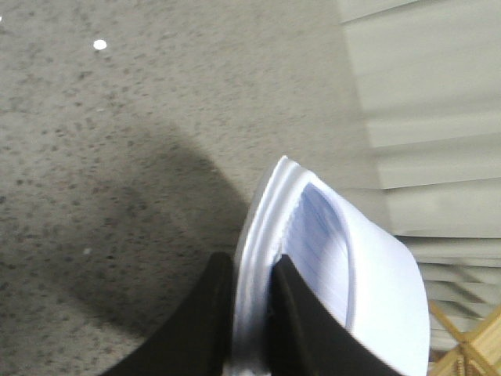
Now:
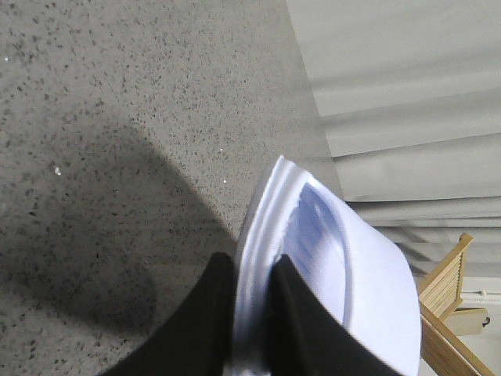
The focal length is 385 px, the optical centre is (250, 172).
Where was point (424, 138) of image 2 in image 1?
[485, 174]
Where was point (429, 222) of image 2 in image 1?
[485, 262]
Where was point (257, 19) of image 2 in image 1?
[318, 53]
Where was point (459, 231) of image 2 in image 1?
out of view
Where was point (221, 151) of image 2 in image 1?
hidden
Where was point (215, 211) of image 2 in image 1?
hidden
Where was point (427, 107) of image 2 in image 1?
[489, 142]
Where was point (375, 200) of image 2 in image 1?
[427, 235]
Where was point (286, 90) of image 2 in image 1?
[342, 122]
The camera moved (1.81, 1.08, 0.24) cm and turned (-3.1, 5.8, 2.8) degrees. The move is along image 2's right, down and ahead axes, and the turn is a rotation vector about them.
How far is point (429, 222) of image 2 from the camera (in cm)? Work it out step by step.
Match in image 1: (485, 262)
Lens distortion: small
Without the rotation = (485, 262) rotated by (3.1, -5.8, -2.8) degrees = (436, 226)
Shift in x = 436 − 429 = 7 px, too small to triangulate
Depth by eye ≈ 106.0 cm
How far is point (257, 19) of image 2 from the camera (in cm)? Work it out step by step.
Match in image 1: (318, 53)
Lens distortion: small
Without the rotation = (318, 53) rotated by (3.1, -5.8, -2.8) degrees = (273, 29)
Shift in x = 273 − 257 = 16 px
Pixels from centre = 273 − 250 = 23 px
Depth = (focal length × move right − pixels from centre × move ahead) ÷ shift = (385 × 1.81 − 23 × 0.24) ÷ 16 = (696.85 − 5.52) ÷ 16 = 691.33 ÷ 16 = 43.2 cm
